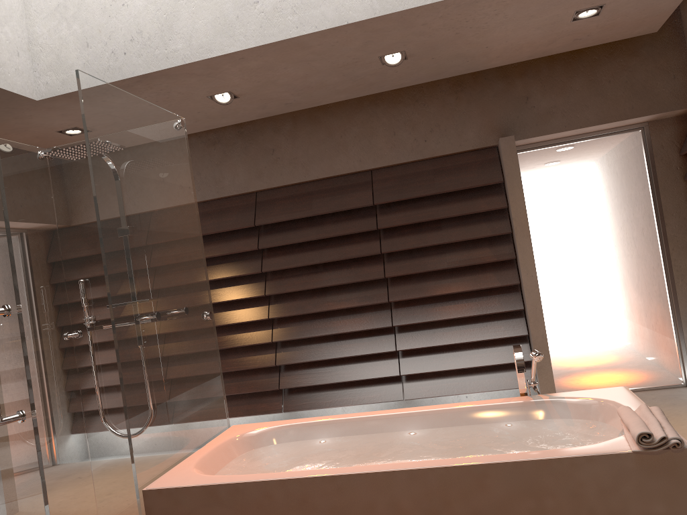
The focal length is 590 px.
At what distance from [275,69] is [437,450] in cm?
236

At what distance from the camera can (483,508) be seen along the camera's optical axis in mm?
2064

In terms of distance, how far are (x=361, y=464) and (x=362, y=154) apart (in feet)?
8.98

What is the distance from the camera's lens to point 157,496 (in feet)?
7.66

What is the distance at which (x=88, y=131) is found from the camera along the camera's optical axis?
2.40 m

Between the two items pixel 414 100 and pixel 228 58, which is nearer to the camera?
pixel 228 58

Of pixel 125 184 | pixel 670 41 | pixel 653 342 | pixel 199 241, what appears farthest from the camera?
pixel 653 342

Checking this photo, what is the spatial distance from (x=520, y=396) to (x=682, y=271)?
2.32 meters

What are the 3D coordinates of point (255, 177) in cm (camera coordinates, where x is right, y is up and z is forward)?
(-72, 66, 487)

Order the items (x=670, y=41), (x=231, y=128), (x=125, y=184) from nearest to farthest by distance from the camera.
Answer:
1. (x=125, y=184)
2. (x=670, y=41)
3. (x=231, y=128)

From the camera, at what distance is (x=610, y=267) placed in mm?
4546

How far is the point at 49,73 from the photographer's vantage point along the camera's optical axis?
3.47 meters

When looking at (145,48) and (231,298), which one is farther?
(231,298)

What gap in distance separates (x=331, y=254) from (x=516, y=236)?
55.4 inches

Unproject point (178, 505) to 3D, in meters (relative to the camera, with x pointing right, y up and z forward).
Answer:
(-0.64, -0.97, 2.32)

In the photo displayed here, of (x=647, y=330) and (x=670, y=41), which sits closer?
(x=670, y=41)

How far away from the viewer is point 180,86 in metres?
3.63

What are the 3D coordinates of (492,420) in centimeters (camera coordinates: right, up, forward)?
(71, -77, 282)

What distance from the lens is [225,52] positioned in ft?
10.6

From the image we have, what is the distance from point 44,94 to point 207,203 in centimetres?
174

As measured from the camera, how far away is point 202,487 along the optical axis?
2.30 m

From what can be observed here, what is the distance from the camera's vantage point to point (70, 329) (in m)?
3.42

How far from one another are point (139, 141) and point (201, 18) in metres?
0.93
